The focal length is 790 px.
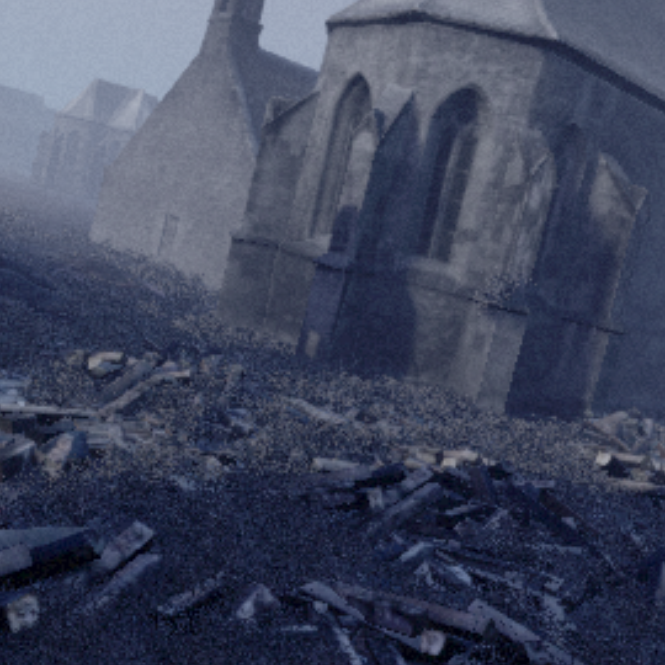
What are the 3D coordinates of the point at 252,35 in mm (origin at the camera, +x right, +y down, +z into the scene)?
(-2985, -11199, 28800)

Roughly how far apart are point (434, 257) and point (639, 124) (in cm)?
609

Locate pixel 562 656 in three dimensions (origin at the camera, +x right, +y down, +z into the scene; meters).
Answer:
(1.73, 2.39, 6.07)

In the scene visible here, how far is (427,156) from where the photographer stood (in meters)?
15.9

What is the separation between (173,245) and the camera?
29487 millimetres

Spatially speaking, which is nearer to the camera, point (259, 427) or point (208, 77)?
point (259, 427)

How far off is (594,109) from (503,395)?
264 inches

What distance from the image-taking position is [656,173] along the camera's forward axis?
18682 mm

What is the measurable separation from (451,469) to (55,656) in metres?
6.19

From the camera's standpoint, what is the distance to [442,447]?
37.7ft

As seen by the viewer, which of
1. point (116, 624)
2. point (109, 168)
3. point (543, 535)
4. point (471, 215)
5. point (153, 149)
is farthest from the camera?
point (109, 168)

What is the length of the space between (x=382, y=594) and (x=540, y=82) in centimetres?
1218

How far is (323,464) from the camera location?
897 centimetres

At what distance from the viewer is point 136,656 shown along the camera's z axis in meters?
4.89

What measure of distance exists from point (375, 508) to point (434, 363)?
7961mm

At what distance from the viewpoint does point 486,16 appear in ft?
50.8

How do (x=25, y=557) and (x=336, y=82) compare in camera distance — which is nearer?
(x=25, y=557)

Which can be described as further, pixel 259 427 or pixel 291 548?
pixel 259 427

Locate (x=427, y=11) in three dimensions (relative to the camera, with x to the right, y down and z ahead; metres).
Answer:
(1.91, -6.48, 15.31)

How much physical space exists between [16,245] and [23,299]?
12.8 metres

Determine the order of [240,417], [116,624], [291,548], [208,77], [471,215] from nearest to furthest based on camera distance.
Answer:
1. [116,624]
2. [291,548]
3. [240,417]
4. [471,215]
5. [208,77]

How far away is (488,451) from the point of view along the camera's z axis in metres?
11.8

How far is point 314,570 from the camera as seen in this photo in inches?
271
